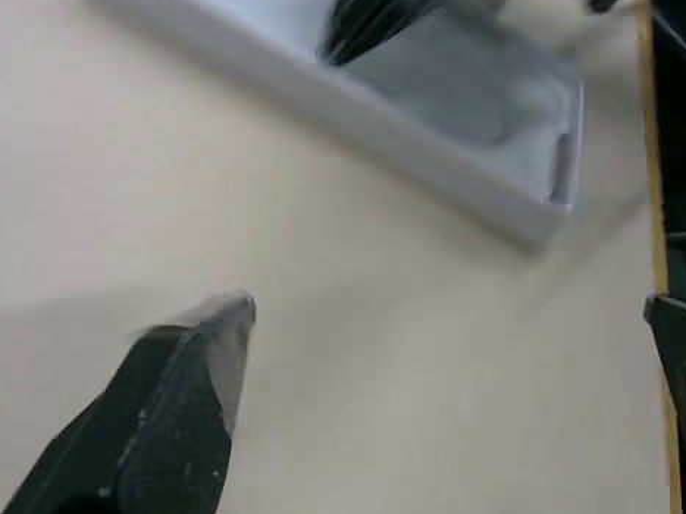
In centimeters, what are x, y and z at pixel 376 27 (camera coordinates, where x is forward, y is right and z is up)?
(18.5, 1.1, 7.3)

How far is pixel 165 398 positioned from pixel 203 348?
1.3cm

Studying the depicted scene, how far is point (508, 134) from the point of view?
0.693ft

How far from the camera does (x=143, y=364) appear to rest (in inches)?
2.77

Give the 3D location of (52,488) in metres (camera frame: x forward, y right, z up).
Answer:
(0.058, -0.028, -0.023)

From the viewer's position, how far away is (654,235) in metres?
0.213

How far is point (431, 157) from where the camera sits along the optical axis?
185 millimetres

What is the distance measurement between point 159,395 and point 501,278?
0.431 feet

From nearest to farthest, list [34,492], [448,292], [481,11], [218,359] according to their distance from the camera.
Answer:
1. [34,492]
2. [218,359]
3. [448,292]
4. [481,11]

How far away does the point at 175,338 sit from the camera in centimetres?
7.5

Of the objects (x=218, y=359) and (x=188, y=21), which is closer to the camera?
(x=218, y=359)

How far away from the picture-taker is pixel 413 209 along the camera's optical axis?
0.179 meters

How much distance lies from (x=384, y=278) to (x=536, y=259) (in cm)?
5.7

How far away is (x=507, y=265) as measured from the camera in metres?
0.180

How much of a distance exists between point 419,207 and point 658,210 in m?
0.112

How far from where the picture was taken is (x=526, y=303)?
0.175 m

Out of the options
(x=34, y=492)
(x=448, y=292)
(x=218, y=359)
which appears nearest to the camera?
(x=34, y=492)

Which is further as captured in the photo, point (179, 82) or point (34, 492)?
point (179, 82)

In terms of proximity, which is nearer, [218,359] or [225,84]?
[218,359]

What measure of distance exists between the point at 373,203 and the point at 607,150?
116mm

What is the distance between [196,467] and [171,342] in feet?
0.052

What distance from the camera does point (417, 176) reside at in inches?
7.36

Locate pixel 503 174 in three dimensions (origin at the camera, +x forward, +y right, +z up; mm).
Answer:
(199, 56, 29)
